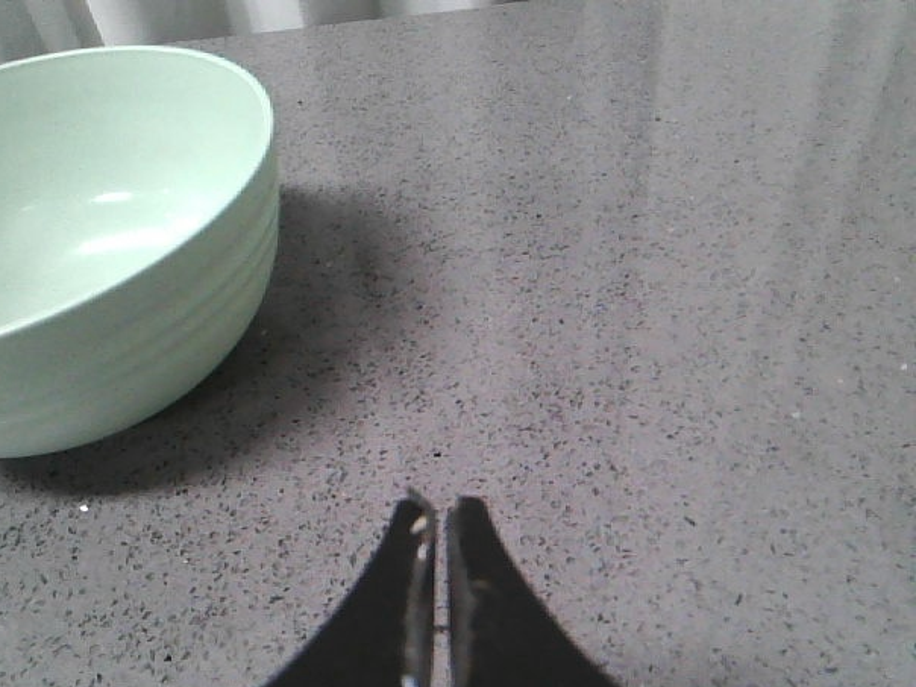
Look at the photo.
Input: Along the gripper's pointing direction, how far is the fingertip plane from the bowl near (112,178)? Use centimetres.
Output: approx. 26 cm
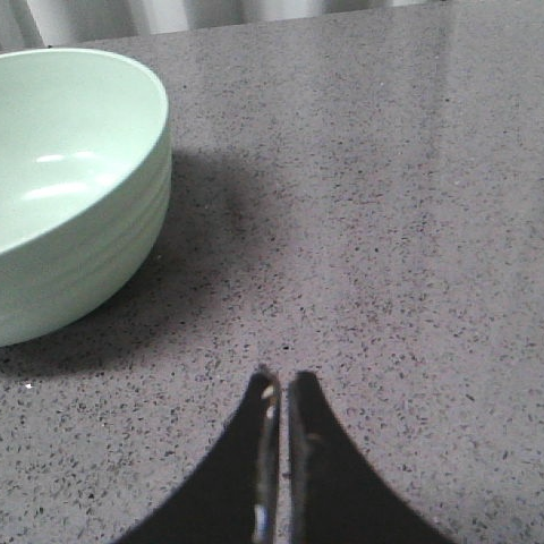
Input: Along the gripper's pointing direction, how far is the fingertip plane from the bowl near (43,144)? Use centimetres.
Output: approx. 27 cm
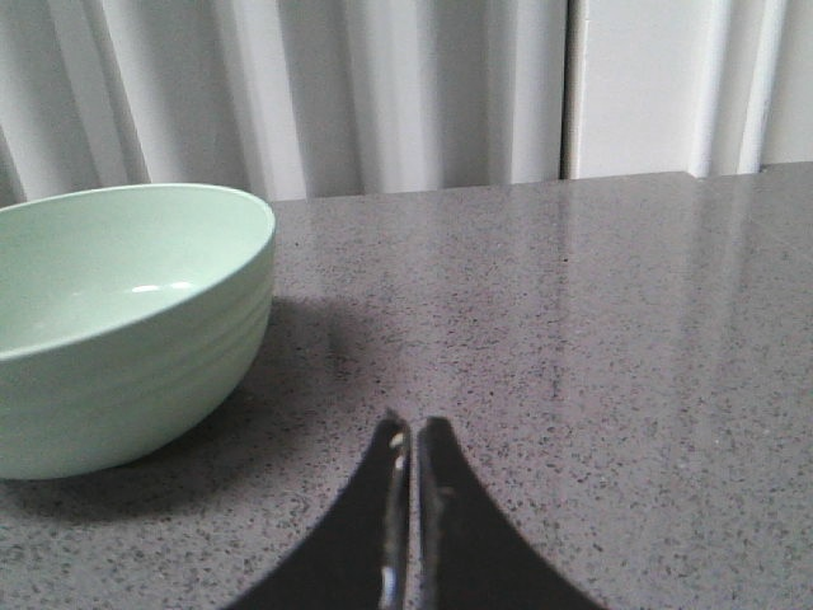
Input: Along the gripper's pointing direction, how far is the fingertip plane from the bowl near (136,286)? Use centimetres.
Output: approx. 26 cm
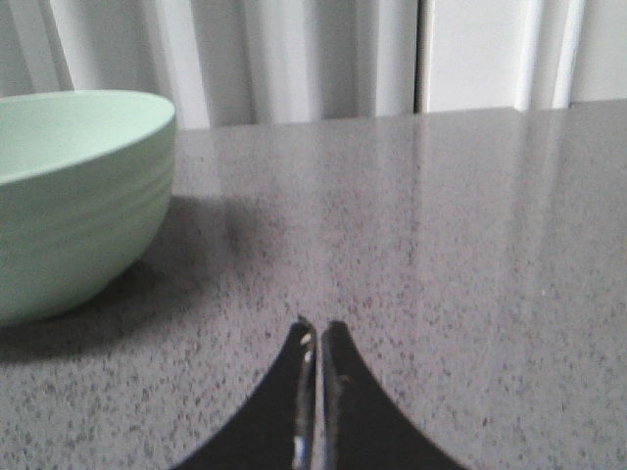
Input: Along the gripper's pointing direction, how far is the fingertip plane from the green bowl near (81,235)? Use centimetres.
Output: approx. 11 cm
